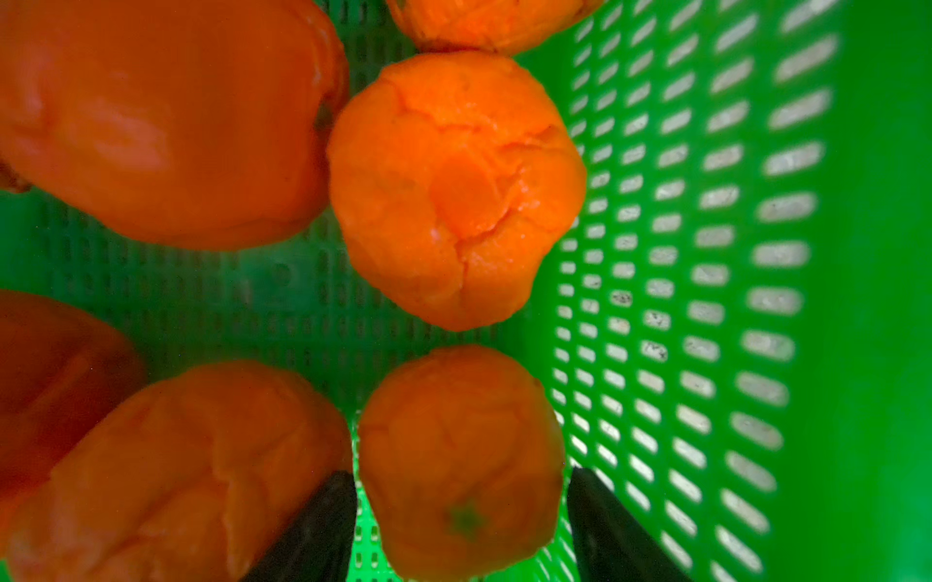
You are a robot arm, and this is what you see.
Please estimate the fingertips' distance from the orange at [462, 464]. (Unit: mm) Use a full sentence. The orange at [462, 464] is located 14 mm from the end effector's fingertips.
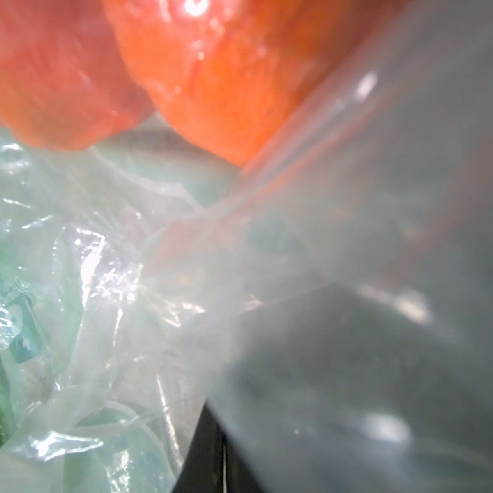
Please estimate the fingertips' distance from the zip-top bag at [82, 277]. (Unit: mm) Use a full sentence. The zip-top bag at [82, 277] is located 72 mm from the end effector's fingertips.
